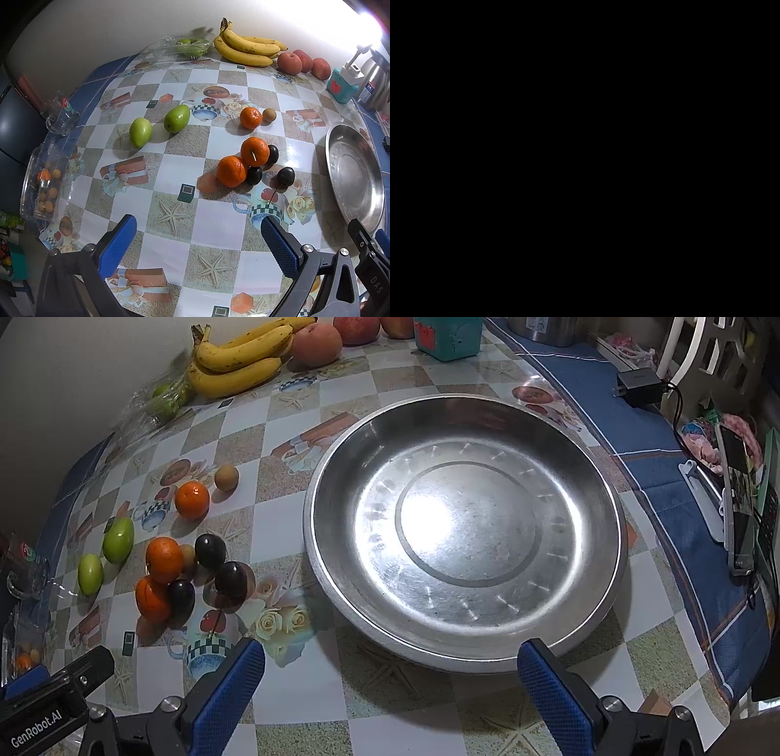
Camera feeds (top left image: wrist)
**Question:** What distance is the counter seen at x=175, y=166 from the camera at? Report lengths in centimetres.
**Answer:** about 22.2 centimetres

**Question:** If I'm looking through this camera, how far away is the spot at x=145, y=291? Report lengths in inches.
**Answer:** about 5.9 inches

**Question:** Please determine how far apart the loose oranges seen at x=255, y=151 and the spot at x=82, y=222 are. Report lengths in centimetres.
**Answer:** about 29.9 centimetres

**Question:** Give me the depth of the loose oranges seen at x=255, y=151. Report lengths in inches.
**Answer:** about 6.5 inches

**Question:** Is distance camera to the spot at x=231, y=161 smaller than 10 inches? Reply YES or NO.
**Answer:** YES

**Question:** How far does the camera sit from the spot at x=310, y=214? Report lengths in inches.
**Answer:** about 6.8 inches

